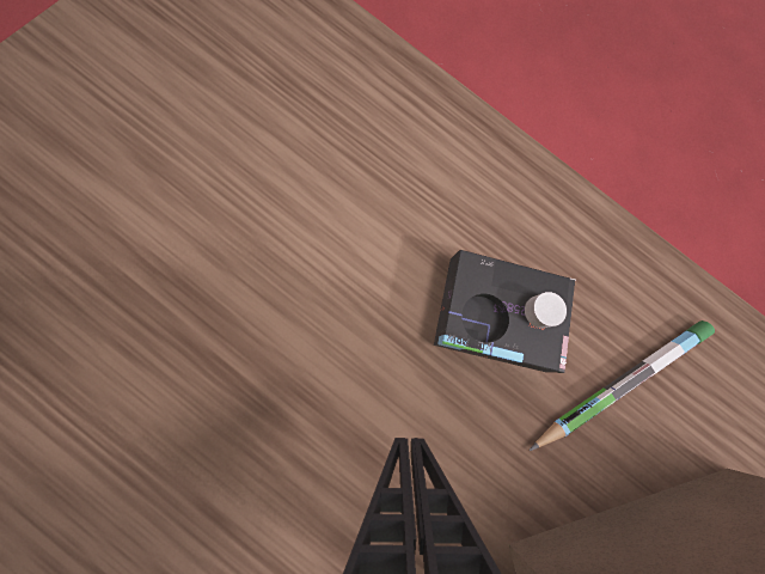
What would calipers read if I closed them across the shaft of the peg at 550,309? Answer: Approximately 18 millimeters.
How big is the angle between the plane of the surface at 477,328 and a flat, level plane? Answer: Approximately 0 deg.
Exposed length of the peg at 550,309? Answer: Approximately 10 millimeters.
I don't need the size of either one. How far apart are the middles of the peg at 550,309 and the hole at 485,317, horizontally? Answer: Approximately 31 millimeters.
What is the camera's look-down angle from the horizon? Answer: Approximately 76 deg.
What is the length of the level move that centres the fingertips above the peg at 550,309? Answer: Approximately 101 millimeters.
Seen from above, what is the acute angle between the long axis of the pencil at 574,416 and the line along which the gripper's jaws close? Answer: Approximately 31 deg.
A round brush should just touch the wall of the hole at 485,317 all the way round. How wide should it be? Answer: Approximately 26 millimeters.
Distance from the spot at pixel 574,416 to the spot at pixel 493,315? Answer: Approximately 69 millimeters.
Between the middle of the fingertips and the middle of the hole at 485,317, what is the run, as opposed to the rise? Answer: Approximately 74 millimeters.
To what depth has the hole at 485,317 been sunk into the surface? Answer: Approximately 8 millimeters.
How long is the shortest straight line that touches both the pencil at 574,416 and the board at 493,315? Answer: Approximately 23 millimeters.
